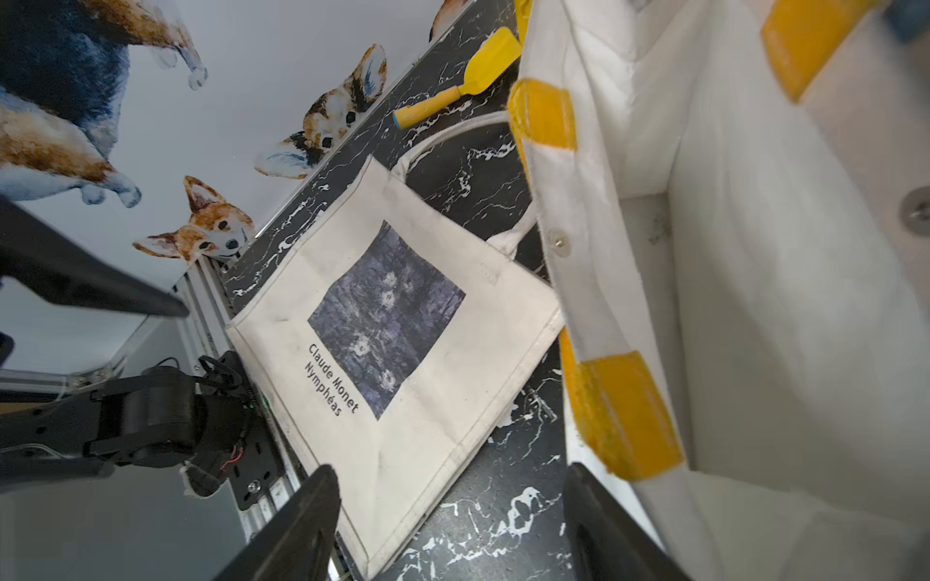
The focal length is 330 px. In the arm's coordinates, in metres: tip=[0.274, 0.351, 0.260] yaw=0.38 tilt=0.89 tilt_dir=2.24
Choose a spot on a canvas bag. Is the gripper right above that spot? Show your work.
Canvas bag: at (453, 282)
Spot straight below the gripper: (542, 449)
Offset right in the image ~ -0.075 m
Offset up in the image ~ 0.151 m
Image right, in the arm's axes = (cos(yaw), sin(yaw)) = (cos(0.38), sin(0.38)) = (0.929, 0.371)
Image up, in the arm's axes = (-sin(yaw), cos(yaw)) = (-0.371, 0.929)
Move = offset right * image right + offset up * image up = -0.075 * (0.929, 0.371) + 0.151 * (-0.371, 0.929) = (-0.126, 0.112) m
New position = tip + move = (0.274, 0.351) + (-0.126, 0.112) = (0.148, 0.463) m
Distance to move = sqrt((-0.126)**2 + 0.112**2) = 0.169 m
Lined up (within 0.02 m)? 0.169 >= 0.02, so no
